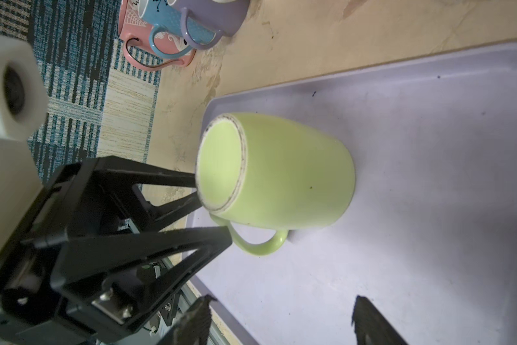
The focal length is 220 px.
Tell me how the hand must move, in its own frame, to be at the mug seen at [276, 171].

left 0.2 cm, up 3.7 cm, forward 5.5 cm

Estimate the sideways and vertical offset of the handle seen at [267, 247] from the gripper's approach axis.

left 1.2 cm, down 5.1 cm

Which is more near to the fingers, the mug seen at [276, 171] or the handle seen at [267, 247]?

the mug

